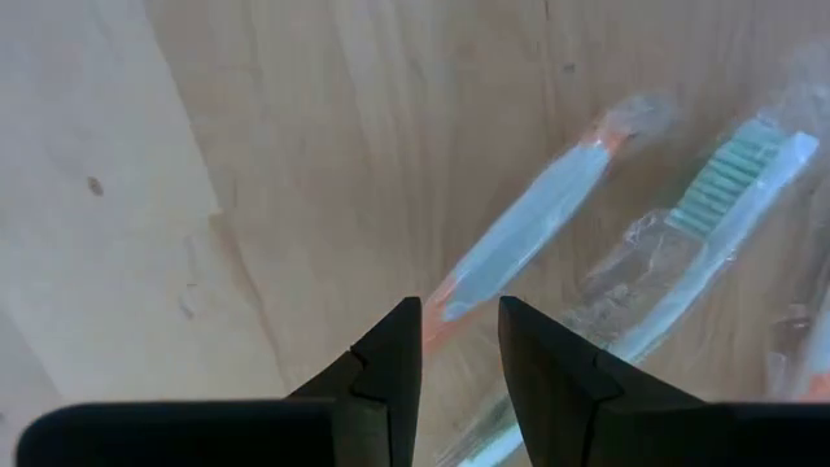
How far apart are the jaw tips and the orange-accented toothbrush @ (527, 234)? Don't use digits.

Three centimetres.

